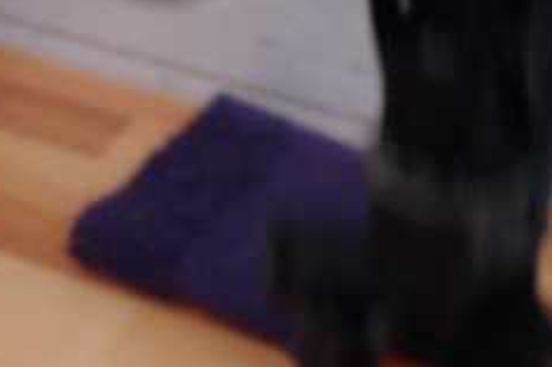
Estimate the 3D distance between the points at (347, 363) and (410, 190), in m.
0.083
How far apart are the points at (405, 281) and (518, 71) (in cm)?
7.3
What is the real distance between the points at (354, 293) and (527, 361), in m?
0.058
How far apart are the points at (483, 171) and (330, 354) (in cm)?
8.1
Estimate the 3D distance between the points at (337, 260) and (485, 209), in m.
0.059
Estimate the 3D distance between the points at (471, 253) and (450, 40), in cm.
5.6
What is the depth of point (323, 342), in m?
0.394
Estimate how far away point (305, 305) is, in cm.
39.4
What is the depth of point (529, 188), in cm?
36.0
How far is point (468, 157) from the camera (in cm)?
32.7
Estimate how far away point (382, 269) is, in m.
0.367
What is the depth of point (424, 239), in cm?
35.1
